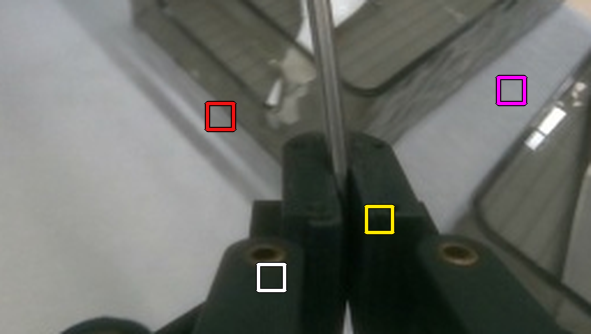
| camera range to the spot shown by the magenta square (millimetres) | 292 |
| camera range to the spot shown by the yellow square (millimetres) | 74 |
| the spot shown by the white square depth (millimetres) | 65 |
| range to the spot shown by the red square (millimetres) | 246 |
